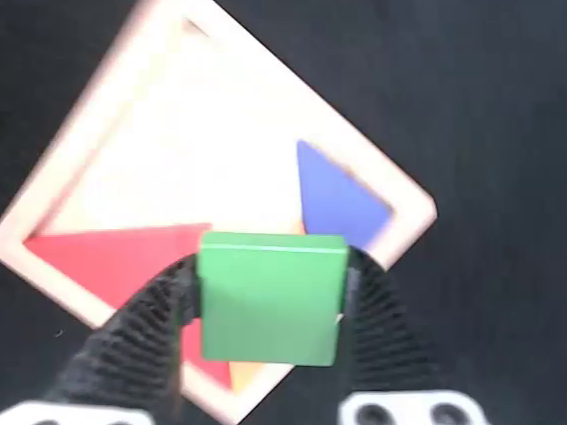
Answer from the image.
Distance from the green square at column 272, row 295 to the red triangle at column 108, row 258?
Options: 8 cm | 4 cm
Answer: 8 cm
Is the green square at column 272, row 295 more remote from the camera than the tray at column 108, row 123?
Options: Yes | No
Answer: No
Estimate how far from the lens the red triangle at column 108, row 258 is.
Options: 10 cm | 17 cm
Answer: 17 cm
distance from camera to the spot at pixel column 516, row 200?
Options: 12 cm | 19 cm
Answer: 19 cm
how far away is the dark blue triangle at column 338, row 196 from the camera in this shot
Options: 29 cm | 17 cm
Answer: 17 cm
Which is nearer in depth, the spot at pixel column 437, row 297 or the spot at pixel column 203, row 123?
Options: the spot at pixel column 203, row 123 | the spot at pixel column 437, row 297
Answer: the spot at pixel column 203, row 123
